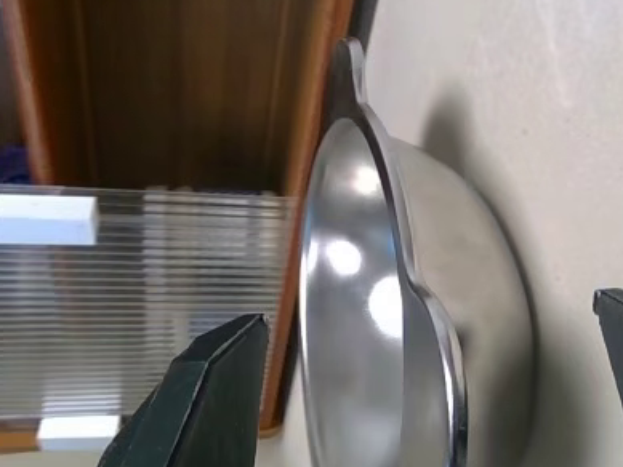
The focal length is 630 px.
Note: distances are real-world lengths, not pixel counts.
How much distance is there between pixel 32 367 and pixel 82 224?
0.538 ft

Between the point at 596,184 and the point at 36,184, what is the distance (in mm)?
354

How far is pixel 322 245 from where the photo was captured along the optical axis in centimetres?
28.2

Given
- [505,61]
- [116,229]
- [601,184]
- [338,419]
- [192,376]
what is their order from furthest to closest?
[116,229], [338,419], [505,61], [601,184], [192,376]

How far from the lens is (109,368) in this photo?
20.14 inches

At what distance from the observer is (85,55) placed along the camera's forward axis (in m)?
0.532

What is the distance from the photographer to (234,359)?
93 mm

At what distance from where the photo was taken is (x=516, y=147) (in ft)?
0.539

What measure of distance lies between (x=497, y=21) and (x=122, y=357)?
0.415 m

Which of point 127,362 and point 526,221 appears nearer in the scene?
point 526,221

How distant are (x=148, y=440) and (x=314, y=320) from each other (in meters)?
0.214

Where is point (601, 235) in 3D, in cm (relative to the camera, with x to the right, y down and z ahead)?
(5.9, 0.0, 12.5)

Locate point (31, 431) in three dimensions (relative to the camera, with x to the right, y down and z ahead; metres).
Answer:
(-0.231, 0.164, 0.527)

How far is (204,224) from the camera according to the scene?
43.6 cm

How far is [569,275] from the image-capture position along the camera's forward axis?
0.135 metres

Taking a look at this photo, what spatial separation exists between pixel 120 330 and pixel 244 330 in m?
0.409

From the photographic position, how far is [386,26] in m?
0.310

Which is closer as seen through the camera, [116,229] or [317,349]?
[317,349]

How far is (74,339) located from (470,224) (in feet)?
1.347

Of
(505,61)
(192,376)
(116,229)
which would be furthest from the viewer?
(116,229)

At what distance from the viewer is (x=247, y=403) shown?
0.097m

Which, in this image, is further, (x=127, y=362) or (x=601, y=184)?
(x=127, y=362)

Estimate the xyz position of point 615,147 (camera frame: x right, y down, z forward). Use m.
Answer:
(0.061, -0.017, 0.122)
